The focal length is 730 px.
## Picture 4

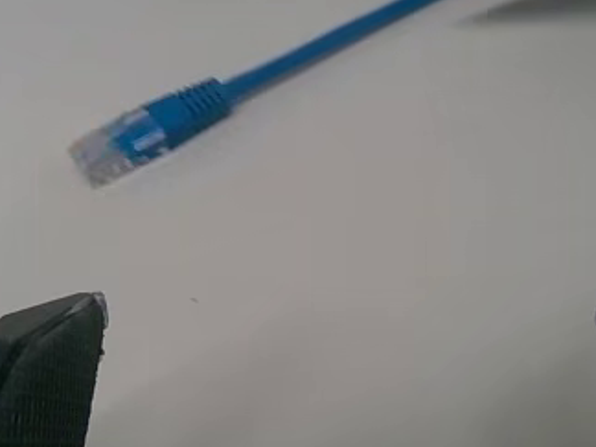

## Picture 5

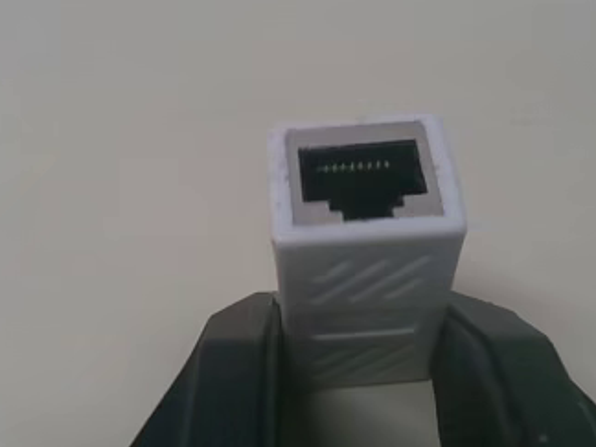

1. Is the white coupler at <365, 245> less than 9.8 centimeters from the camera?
yes
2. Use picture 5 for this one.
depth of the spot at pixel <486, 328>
Close to 7.9 centimeters.
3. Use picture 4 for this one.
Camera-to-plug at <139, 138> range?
18.0 centimeters or so.
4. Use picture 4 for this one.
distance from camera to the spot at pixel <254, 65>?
Somewhere near 19.9 centimeters.
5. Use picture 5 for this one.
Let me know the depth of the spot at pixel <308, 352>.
9.1 centimeters or so.
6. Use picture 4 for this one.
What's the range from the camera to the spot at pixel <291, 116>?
The depth is 18.6 centimeters.
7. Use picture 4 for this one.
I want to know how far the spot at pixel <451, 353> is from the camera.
The camera is 13.8 centimeters from the spot at pixel <451, 353>.
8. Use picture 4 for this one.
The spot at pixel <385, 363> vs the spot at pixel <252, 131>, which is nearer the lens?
The spot at pixel <385, 363> is in front.
